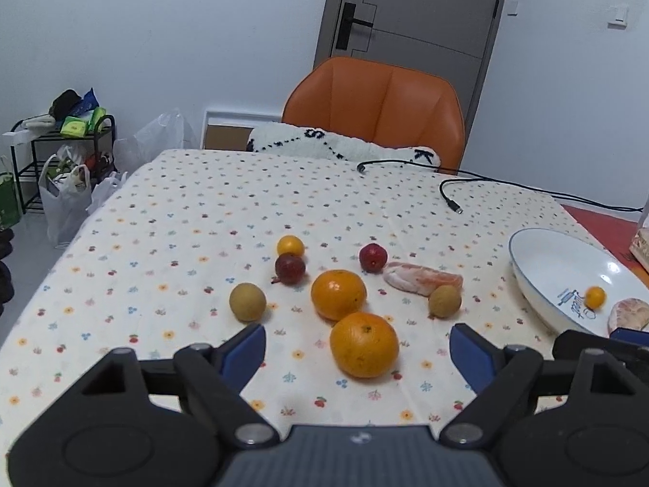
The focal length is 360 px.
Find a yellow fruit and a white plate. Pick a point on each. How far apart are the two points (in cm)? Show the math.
Yellow fruit: at (362, 342), depth ≈ 20.6 cm
White plate: at (554, 266), depth ≈ 38.0 cm
Offset across the image ≈ 23.1 cm
Depth offset = 38.0 - 20.6 = 17.4 cm
Straight-line distance = √(offset across the image² + depth offset²) = √(23.1² + 17.4²) = 28.9 cm
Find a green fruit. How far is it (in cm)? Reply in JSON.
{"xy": [247, 299], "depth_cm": 23.3}
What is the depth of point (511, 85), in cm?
148.9
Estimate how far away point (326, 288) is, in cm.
24.7
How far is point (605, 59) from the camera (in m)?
0.92
